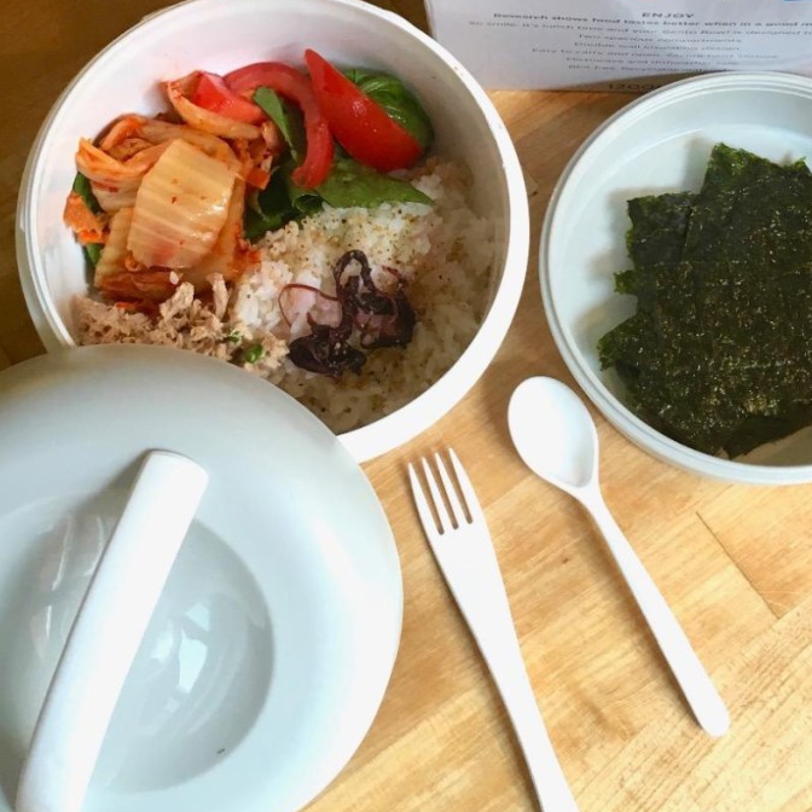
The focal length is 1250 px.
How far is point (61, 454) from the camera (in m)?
0.324
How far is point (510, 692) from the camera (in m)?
0.406
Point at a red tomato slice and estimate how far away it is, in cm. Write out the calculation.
Location: (309, 114)
Edges: (260, 64), (329, 172)
Span in pixels = √((329 − 260)² + (172 − 64)²) = 128 px
True span ≈ 4.4 cm
Depth = focal length × true span / span in pixels = 1250 × 4.4 / 128 = 43.0 cm
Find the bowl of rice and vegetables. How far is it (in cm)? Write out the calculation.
Location: (280, 206)
Edges: (39, 135), (522, 280)
Span in pixels = √((522 − 39)² + (280 − 135)²) = 504 px
True span ≈ 16.8 cm
Depth = focal length × true span / span in pixels = 1250 × 16.8 / 504 = 41.7 cm
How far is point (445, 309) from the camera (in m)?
0.424
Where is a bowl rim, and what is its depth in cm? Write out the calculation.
Location: (500, 276)
Edges: (36, 138), (520, 294)
Span in pixels = √((520 − 36)² + (294 − 138)²) = 509 px
True span ≈ 15.6 cm
Depth = focal length × true span / span in pixels = 1250 × 15.6 / 509 = 38.3 cm
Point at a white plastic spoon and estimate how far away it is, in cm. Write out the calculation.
Location: (575, 473)
Edges: (526, 382), (724, 732)
Span in pixels = √((724 − 526)² + (732 − 382)²) = 402 px
True span ≈ 13.7 cm
Depth = focal length × true span / span in pixels = 1250 × 13.7 / 402 = 42.6 cm
